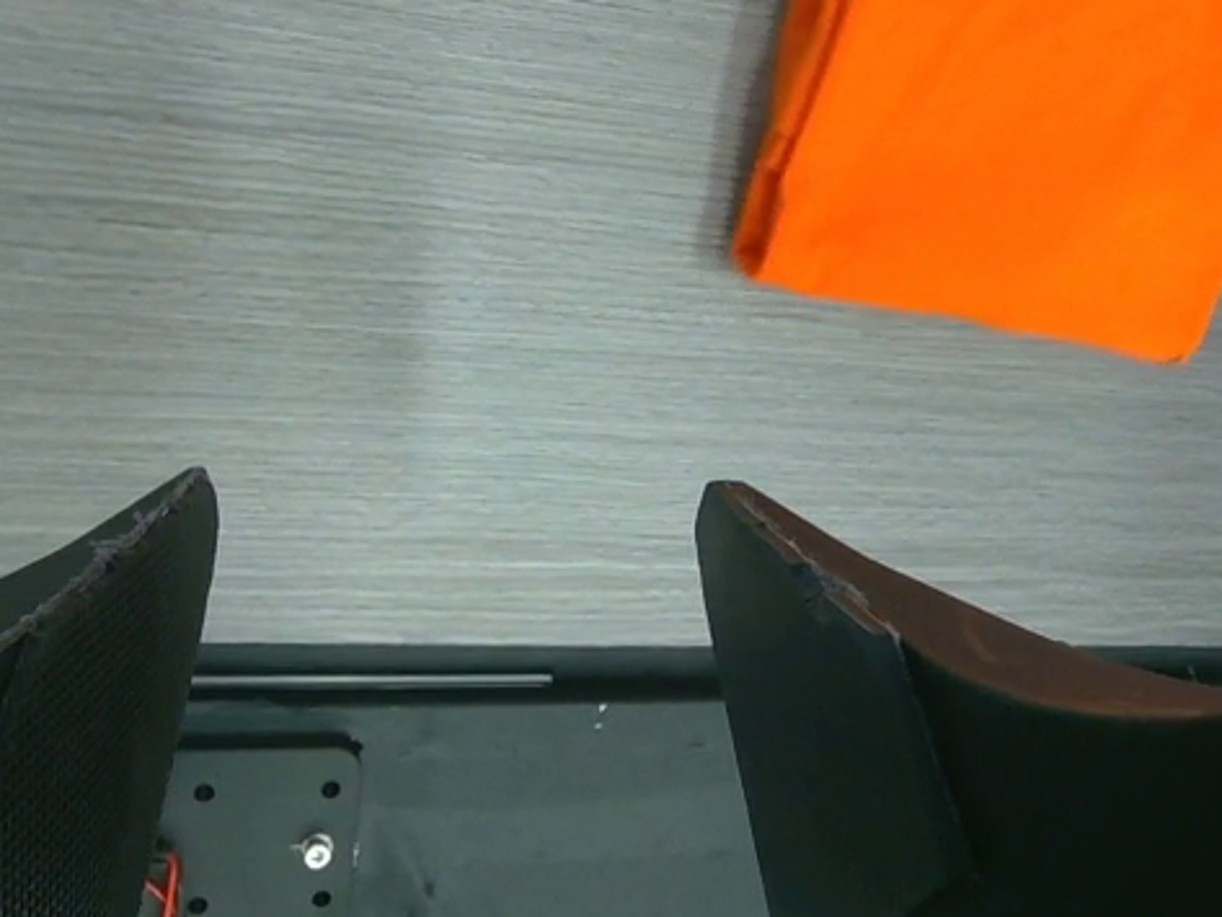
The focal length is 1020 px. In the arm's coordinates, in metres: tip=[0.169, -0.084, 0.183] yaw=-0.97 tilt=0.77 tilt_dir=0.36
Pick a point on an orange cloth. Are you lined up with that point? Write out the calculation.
Orange cloth: at (1039, 130)
Where the gripper would land if lowered vertically: (345, 366)
Gap right in the image ≈ 0.234 m
Gap up in the image ≈ 0.076 m
Image right, in the arm's axes = (cos(yaw), sin(yaw)) = (cos(-0.97), sin(-0.97)) = (0.565, -0.825)
Image up, in the arm's axes = (-sin(yaw), cos(yaw)) = (0.825, 0.565)
Move = gap right × image right + gap up × image up = 0.234 × (0.565, -0.825) + 0.076 × (0.825, 0.565) = (0.195, -0.150) m
Goal = tip + move = (0.169, -0.084) + (0.195, -0.150) = (0.364, -0.234) m
Length of the move = √(0.195² + (-0.150)²) = 0.246 m
Lined up (within 0.02 m)? 0.246 ≥ 0.02, so no
